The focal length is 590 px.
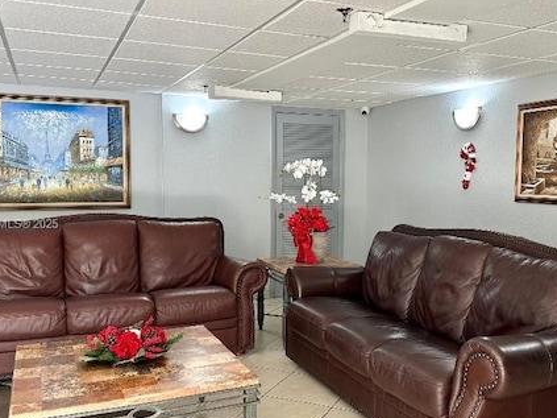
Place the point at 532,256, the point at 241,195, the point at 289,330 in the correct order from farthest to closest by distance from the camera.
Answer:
the point at 241,195 > the point at 289,330 > the point at 532,256

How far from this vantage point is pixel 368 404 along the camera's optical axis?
3091 millimetres

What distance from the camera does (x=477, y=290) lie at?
321 cm

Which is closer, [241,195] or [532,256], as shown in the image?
[532,256]

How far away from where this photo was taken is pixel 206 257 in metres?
4.77

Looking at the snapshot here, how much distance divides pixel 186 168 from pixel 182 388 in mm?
3490

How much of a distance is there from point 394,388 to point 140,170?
140 inches

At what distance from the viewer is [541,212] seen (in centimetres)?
406

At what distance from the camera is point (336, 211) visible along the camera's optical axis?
6.44 m

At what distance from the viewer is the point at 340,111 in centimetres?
637

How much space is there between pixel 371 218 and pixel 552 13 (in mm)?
3845

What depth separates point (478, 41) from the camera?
10.4 ft

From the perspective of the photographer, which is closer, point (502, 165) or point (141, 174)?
point (502, 165)

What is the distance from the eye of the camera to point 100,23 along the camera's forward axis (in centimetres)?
296

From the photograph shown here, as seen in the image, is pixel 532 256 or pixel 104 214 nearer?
pixel 532 256

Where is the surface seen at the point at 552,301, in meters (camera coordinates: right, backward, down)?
(1.29, -2.70, 0.43)

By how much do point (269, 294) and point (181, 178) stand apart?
1563 millimetres

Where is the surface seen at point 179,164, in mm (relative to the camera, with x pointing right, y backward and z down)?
(-942, -5701, -427)

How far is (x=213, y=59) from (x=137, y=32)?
80 cm

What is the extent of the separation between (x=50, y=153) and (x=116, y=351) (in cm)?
300

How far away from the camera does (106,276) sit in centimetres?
447

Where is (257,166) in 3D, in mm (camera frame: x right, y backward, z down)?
(-211, -6034, -429)

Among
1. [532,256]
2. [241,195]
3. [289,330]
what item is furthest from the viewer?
[241,195]
